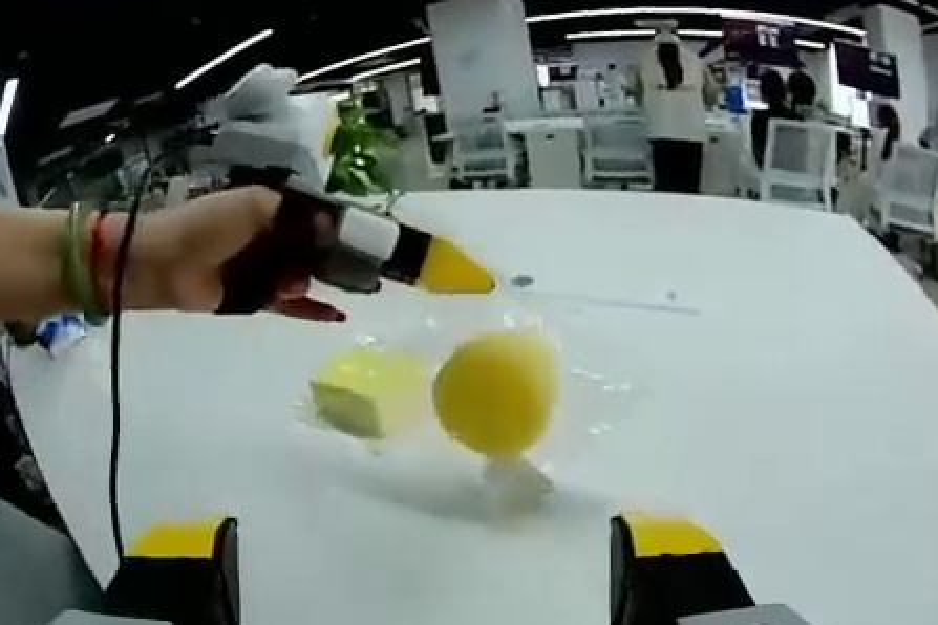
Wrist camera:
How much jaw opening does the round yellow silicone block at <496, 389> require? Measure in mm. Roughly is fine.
About 76 mm
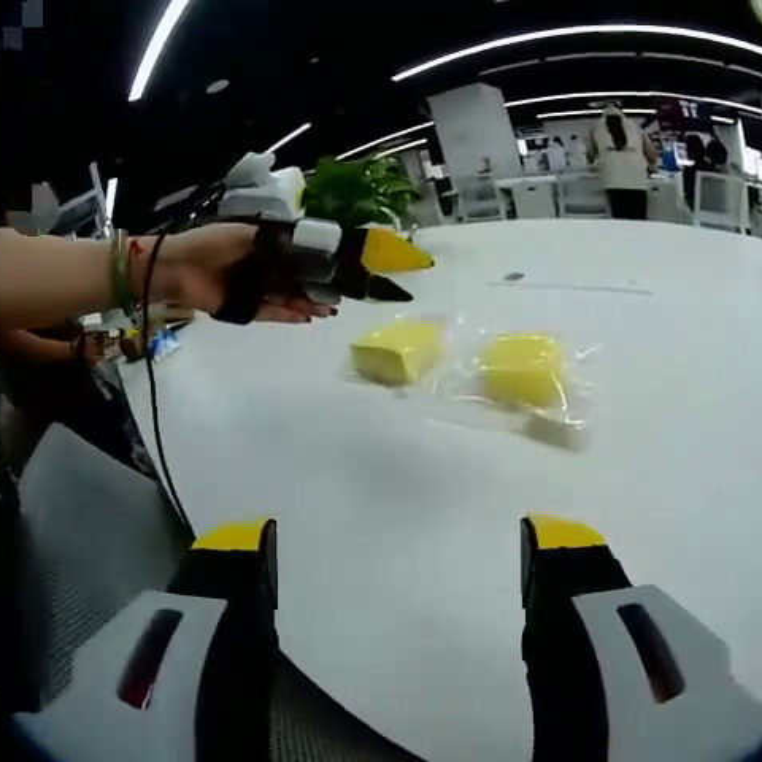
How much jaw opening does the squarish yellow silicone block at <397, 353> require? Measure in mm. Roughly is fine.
About 103 mm
